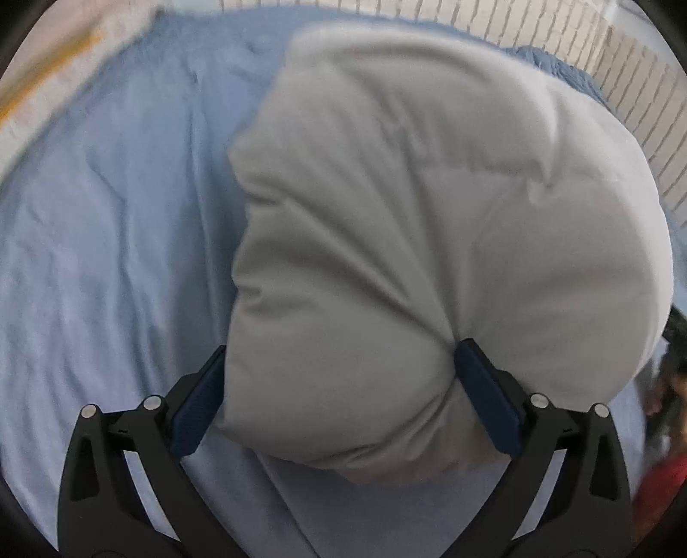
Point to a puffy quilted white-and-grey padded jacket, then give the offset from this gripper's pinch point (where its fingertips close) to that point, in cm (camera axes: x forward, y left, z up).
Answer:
(429, 223), offset (-1.8, -4.0, 6.0)

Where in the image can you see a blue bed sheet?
(107, 257)

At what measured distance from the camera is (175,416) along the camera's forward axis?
2.45 inches

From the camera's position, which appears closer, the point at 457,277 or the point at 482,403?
the point at 482,403

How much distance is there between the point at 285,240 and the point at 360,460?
3.60 inches

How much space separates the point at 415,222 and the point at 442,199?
0.061 ft

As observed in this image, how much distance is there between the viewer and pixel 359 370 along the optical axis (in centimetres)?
8.8

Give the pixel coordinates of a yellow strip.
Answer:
(51, 69)

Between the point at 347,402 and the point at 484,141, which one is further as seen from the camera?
the point at 484,141

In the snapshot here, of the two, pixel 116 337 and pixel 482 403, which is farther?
pixel 116 337

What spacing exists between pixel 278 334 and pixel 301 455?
50mm

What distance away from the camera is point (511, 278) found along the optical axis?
4.00 inches

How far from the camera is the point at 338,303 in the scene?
96 mm

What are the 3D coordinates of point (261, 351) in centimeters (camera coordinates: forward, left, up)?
(8.9, 2.8, -2.5)

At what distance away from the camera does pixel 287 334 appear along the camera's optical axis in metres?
0.091

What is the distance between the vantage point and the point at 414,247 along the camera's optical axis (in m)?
0.110

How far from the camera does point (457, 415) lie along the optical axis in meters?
0.094

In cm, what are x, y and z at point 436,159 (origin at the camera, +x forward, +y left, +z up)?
(11.7, -4.7, 5.9)

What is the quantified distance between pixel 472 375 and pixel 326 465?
0.069 m

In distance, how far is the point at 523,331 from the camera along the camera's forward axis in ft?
0.311
